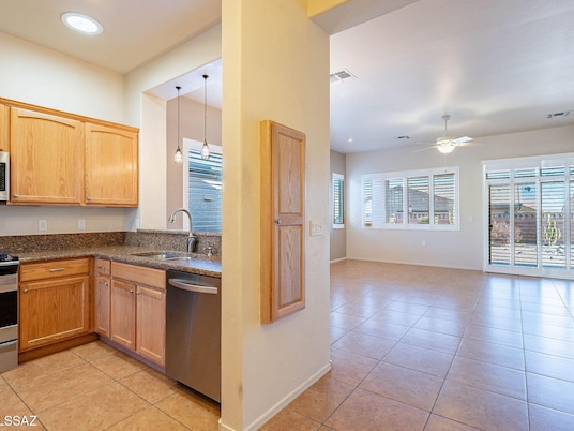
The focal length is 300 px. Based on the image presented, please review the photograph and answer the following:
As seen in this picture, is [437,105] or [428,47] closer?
[428,47]

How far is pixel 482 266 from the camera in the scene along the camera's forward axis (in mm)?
6814

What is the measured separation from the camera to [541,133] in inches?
243

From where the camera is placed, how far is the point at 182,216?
14.3 feet

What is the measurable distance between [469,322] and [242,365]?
3130mm

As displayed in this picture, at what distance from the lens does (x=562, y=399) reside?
2112mm

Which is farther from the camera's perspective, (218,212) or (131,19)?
(218,212)

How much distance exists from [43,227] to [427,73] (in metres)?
4.79

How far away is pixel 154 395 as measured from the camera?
2.14 m

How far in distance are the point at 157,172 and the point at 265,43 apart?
2.48 meters

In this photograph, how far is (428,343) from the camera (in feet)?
9.94

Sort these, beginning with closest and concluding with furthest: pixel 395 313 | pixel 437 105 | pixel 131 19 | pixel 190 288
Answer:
pixel 190 288
pixel 131 19
pixel 395 313
pixel 437 105

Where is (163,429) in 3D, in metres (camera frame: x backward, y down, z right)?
(-1.80, 1.27, -0.74)

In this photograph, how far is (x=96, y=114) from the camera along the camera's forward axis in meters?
3.55

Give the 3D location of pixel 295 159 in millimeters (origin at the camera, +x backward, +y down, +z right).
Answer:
(-2007, -378, 53)

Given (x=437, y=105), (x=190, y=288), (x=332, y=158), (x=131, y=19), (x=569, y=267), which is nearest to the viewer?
(x=190, y=288)

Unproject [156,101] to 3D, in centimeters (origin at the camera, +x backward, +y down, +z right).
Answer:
(-371, -142, -162)

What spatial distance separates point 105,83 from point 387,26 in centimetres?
327

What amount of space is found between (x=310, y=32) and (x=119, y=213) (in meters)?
3.08

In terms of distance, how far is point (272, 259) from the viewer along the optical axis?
182 centimetres

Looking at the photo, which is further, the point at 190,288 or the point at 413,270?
the point at 413,270

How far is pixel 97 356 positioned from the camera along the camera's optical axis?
273 cm

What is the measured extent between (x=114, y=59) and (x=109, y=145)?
98cm
